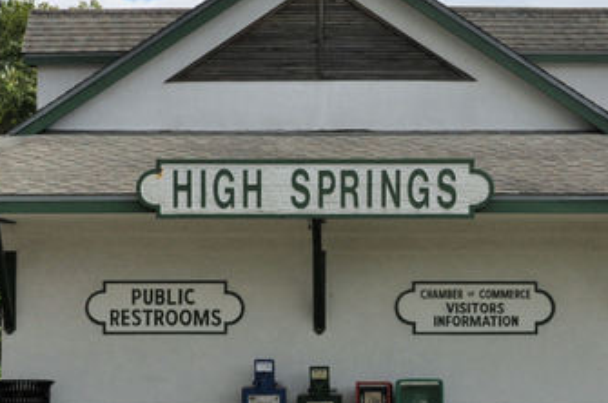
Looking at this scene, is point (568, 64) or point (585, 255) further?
point (568, 64)

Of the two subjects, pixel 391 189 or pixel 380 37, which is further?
pixel 380 37

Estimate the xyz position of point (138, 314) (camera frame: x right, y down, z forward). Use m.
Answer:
(-2.14, 1.47, 17.59)

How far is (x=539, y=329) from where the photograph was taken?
17450 millimetres

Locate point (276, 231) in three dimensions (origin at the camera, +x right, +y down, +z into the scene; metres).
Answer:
(-0.35, 0.39, 17.59)

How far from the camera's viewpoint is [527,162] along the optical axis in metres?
17.3

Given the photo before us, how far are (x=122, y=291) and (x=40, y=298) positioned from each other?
1064mm

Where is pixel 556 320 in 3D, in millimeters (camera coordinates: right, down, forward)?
(3273, 1542, 17446)

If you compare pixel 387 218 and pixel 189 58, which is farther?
pixel 189 58

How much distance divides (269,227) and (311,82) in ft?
8.66

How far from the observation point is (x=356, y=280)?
1756cm

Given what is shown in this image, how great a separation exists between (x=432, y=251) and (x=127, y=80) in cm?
515

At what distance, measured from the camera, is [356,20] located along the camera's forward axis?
19.2 meters

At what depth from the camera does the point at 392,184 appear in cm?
1570

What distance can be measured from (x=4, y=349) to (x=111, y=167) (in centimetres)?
272

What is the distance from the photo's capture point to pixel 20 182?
1648cm

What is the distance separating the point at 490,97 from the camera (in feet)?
62.8

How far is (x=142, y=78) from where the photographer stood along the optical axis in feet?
63.4

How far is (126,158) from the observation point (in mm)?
17784

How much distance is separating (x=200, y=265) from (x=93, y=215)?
1764 millimetres

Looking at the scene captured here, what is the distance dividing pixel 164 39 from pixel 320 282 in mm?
4316
